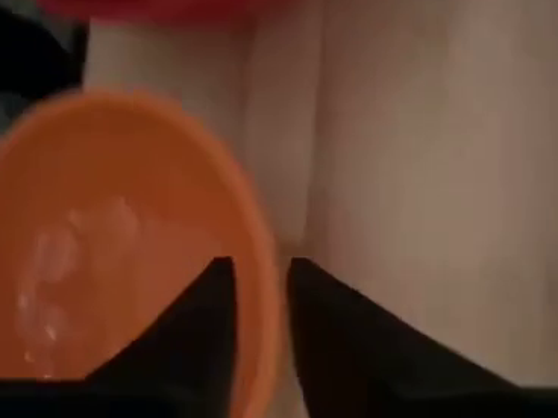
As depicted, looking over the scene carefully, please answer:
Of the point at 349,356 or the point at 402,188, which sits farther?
the point at 402,188

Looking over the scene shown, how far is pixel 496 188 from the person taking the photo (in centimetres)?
26.2

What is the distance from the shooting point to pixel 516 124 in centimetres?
26.3

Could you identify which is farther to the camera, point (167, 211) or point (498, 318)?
point (167, 211)

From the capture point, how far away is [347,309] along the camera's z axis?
81mm

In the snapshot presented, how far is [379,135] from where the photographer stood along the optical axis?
0.289 metres

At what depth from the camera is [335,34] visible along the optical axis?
0.307 meters

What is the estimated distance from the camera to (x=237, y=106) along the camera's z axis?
1.072ft

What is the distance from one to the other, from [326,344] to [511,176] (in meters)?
0.215

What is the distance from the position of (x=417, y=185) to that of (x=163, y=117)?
0.141 meters

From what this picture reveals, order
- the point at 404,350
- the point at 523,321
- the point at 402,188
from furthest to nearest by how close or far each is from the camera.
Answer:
the point at 402,188 → the point at 523,321 → the point at 404,350

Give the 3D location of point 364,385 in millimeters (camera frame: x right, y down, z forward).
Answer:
(10, 22, 64)

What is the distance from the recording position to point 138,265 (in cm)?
29.6

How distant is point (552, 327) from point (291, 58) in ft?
0.667

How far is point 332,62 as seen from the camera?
0.306 metres

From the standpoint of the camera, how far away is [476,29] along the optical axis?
27.6cm

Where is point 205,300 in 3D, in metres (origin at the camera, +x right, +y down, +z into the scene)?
(-0.012, 0.015, 0.080)

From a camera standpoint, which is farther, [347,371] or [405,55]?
[405,55]

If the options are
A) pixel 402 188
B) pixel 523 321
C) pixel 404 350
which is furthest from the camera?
pixel 402 188

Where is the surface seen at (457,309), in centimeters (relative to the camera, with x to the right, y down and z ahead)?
(8.7, 5.0, 26.2)

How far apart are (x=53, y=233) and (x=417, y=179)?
0.220 m

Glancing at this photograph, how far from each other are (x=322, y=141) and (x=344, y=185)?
31mm

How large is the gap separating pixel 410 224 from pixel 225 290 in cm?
20.5
